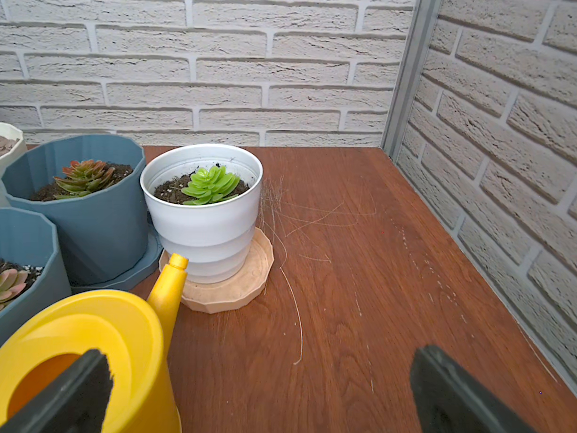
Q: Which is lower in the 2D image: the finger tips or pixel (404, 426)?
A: Pixel (404, 426) is lower in the 2D image.
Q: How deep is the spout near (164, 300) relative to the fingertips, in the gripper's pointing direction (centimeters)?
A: The spout near (164, 300) is 10.9 centimeters ahead.
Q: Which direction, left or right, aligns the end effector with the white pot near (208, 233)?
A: For the white pot near (208, 233), it's left.
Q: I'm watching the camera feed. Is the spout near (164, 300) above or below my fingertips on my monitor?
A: In the camera image, the spout near (164, 300) is above the fingertips.
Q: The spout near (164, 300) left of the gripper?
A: Yes.
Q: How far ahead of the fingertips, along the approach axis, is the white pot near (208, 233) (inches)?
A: Approximately 7.6 inches.
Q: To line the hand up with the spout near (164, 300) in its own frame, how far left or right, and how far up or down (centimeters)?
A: It's 7.4 centimeters left and 8.4 centimeters down.
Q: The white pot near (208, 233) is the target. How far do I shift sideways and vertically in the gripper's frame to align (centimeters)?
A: Go 5.5 centimeters left and 8.7 centimeters down.
